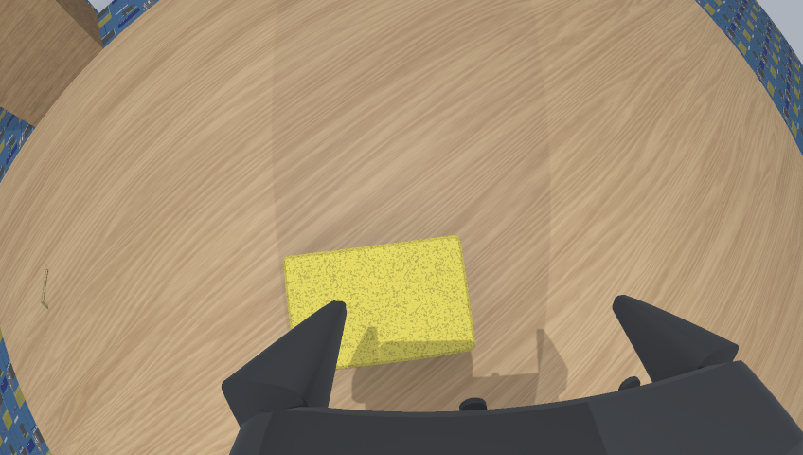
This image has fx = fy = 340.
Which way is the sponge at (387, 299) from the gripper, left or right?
left
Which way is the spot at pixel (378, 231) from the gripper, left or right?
left
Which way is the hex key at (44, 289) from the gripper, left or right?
left
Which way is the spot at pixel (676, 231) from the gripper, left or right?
right
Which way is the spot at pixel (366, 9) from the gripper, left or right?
left
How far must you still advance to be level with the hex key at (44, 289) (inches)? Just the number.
2.4
